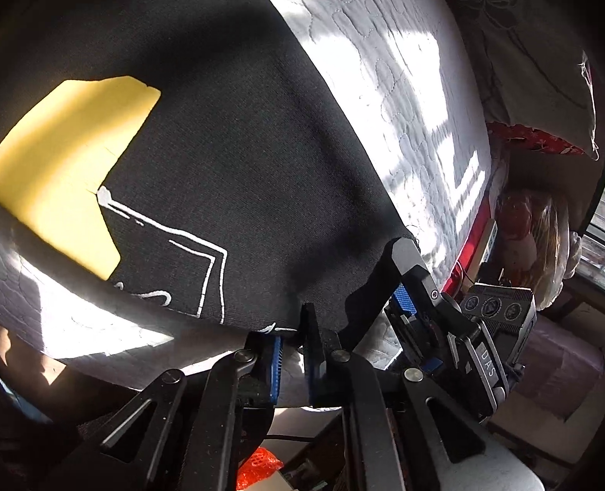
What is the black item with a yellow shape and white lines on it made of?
Fabric
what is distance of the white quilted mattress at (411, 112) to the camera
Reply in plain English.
I'd estimate 14.0 centimeters.
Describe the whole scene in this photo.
A black cloth with a yellow shape and white line markings lies on a pale quilted surface in patches of bright sunlight. Black robotic gripper jaws reach in from the bottom, with another mechanical device at the right. Assorted household items sit in the shadowy background.
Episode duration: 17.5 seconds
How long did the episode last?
The episode lasted 17.5 seconds.
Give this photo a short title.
Robot Grippers Handling Dark Cloth
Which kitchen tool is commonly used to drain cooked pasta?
A colander
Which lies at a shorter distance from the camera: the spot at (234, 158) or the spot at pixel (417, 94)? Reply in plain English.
Closer: the spot at (234, 158)
